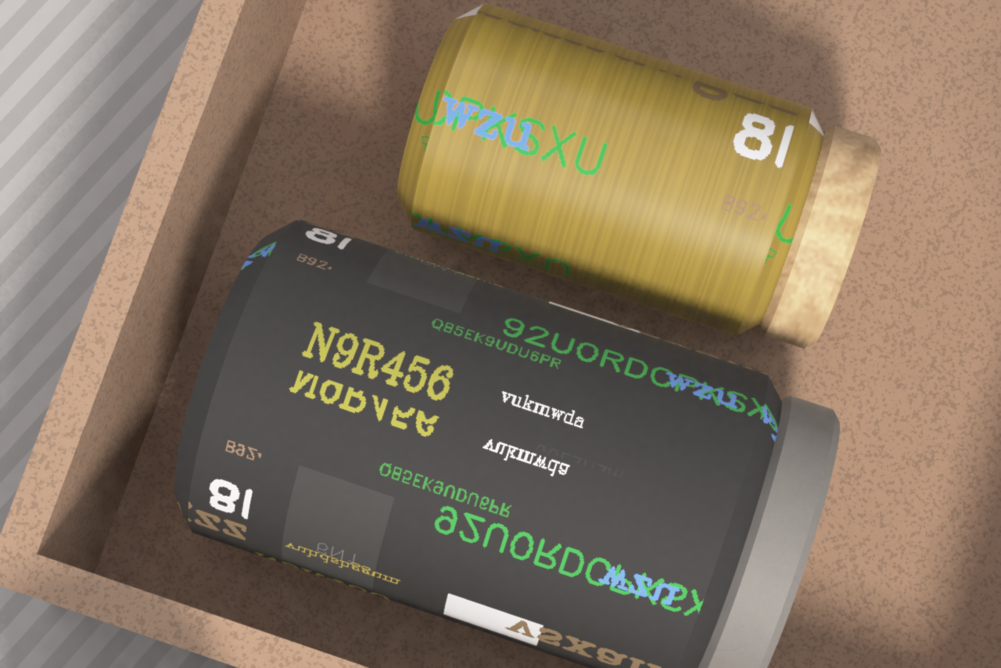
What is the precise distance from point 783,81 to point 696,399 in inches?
5.11

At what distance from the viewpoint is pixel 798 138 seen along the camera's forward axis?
54.7cm

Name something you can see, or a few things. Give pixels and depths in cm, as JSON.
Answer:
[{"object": "jar", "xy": [635, 177], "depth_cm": 54.2}]

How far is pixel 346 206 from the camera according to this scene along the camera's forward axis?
23.77 inches

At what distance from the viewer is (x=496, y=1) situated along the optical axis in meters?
0.615

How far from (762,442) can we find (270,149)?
17.3 centimetres

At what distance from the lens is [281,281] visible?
52.0 centimetres

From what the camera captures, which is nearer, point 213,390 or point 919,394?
point 213,390

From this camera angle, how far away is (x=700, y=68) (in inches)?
24.06

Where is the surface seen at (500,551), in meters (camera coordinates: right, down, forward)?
(0.000, 0.051, 0.511)

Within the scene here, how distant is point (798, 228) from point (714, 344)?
0.062 meters

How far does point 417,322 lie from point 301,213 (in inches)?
3.80

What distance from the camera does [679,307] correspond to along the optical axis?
561mm

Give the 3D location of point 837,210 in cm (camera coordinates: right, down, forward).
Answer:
(8.3, -3.0, 54.2)

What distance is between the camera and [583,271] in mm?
560

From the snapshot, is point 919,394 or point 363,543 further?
point 919,394

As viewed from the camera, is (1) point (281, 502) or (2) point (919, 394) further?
(2) point (919, 394)

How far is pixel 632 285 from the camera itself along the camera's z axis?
0.559 meters
